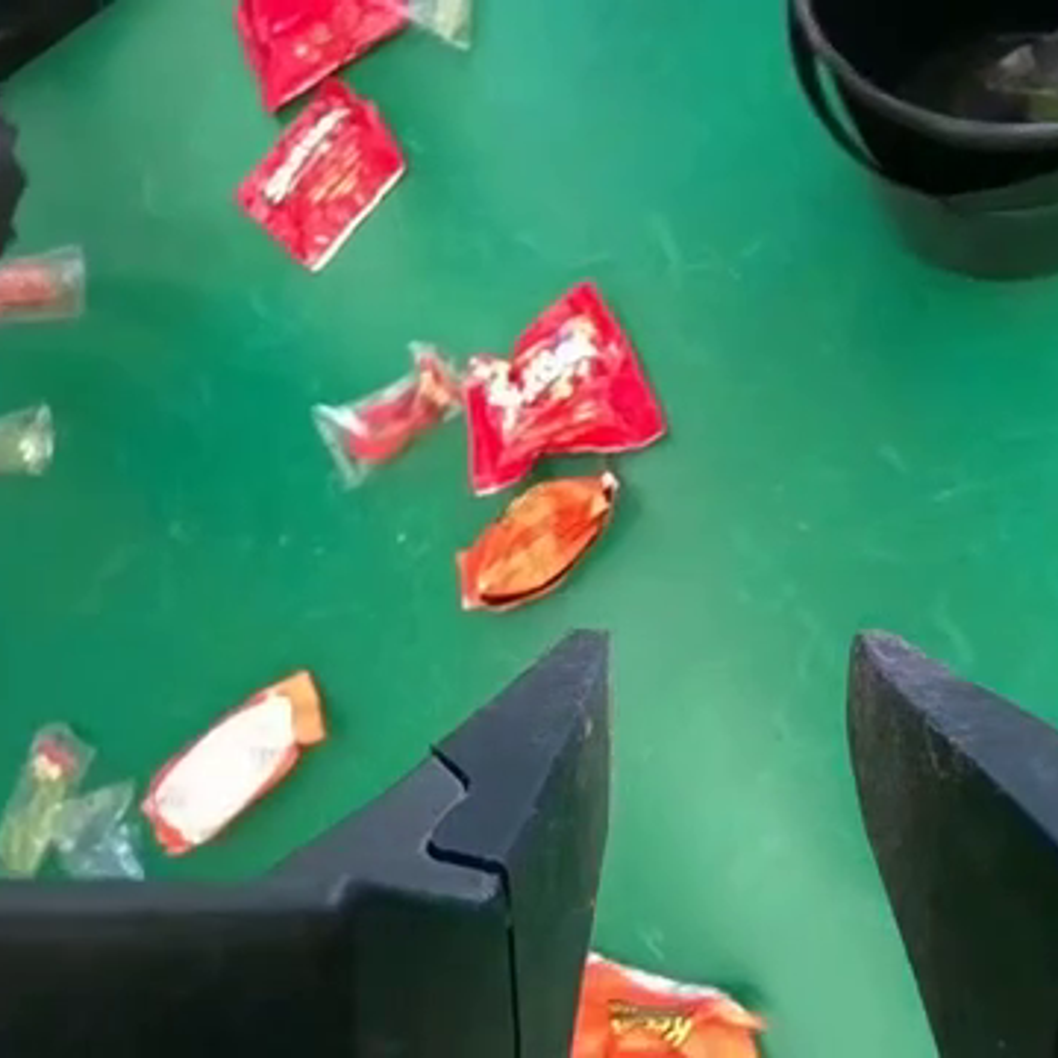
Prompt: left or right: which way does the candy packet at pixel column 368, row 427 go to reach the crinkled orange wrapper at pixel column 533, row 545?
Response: Right

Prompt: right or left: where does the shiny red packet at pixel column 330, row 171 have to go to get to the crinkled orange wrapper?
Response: Right

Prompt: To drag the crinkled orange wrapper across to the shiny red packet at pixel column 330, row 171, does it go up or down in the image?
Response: Up

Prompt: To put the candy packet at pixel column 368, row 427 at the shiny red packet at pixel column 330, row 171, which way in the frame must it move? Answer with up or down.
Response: Up

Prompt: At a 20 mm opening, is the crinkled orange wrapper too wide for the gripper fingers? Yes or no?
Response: Yes

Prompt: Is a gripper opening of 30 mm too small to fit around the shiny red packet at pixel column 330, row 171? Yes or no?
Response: Yes

